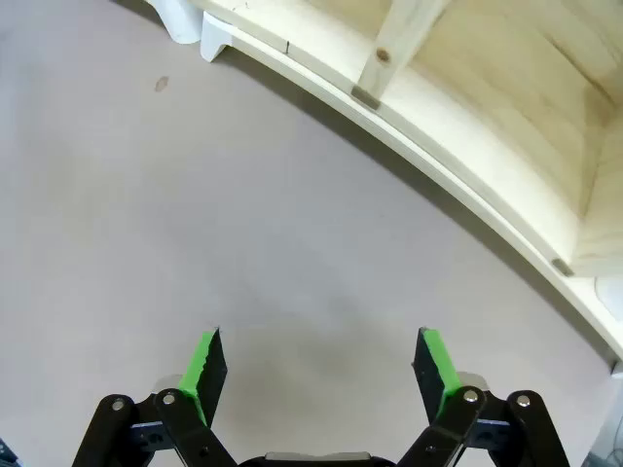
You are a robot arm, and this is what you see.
Estimate the distance between the camera and the spot at pixel column 335, row 295.
25.4 cm

How far away does the spot at pixel column 567, row 18 sit from the point where this was shot?
20.0 cm

Order the spot at pixel column 451, row 46 and the spot at pixel column 188, row 63 by distance to the camera: which is closest?
The spot at pixel column 451, row 46

Estimate the camera's range to the spot at pixel column 295, row 197.
26.1 cm

Camera-to-spot at pixel column 273, row 279 range?
25.0 cm

